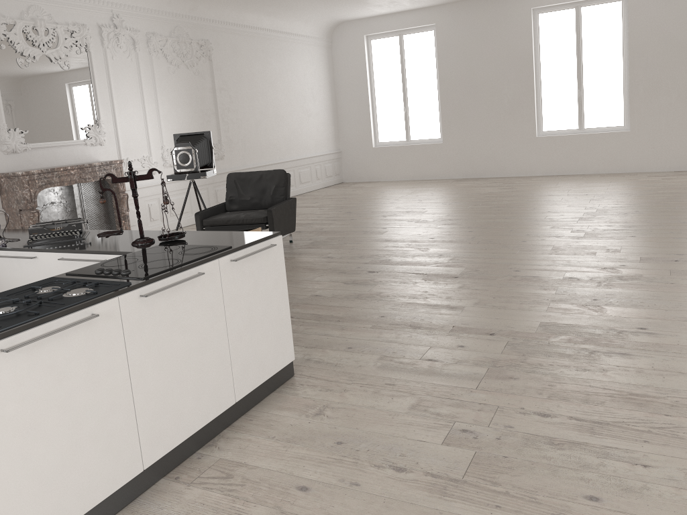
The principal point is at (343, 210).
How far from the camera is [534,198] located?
9539 mm

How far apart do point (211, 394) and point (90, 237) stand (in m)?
1.58

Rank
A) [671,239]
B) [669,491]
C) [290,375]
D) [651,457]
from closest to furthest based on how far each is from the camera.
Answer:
[669,491] → [651,457] → [290,375] → [671,239]

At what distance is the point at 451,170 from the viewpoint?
1347cm

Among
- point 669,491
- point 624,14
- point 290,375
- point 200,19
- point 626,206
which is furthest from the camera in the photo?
point 624,14

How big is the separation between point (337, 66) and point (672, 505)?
42.8 feet

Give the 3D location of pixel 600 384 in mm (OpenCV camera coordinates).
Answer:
(1354, 921, 3130)

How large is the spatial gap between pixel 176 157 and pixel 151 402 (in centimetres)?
527

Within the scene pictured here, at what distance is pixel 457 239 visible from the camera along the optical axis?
699 centimetres

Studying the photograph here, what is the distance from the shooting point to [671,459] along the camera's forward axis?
244 centimetres

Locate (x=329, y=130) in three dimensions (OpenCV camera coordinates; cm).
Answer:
(-35, -191, 1419)

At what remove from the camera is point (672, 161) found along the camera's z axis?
37.5 ft

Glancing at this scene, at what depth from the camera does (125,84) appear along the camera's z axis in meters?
8.75

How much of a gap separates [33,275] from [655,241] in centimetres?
567

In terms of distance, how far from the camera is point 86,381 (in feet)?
7.43

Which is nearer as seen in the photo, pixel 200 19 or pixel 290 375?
pixel 290 375

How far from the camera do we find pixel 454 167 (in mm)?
13421

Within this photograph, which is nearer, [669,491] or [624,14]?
[669,491]

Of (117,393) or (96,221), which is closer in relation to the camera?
(117,393)

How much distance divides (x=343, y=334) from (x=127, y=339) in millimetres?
2004

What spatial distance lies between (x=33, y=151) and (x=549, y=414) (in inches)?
272

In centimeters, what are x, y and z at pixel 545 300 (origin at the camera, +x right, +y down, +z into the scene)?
(154, 69, 454)

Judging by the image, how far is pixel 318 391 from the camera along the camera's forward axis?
3334 mm
